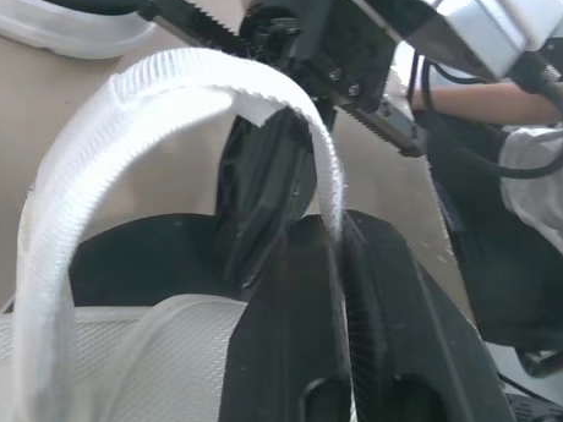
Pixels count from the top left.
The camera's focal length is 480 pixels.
| foreground pick, pixel (113, 401) vs pixel (436, 258) | Pixel (113, 401) |
| pixel (277, 174) camera distance | 0.151 metres |
| pixel (415, 277) depth (from camera) | 0.070 metres |
| pixel (387, 245) camera range | 0.076 metres |
| depth at pixel (540, 362) | 0.860 metres |
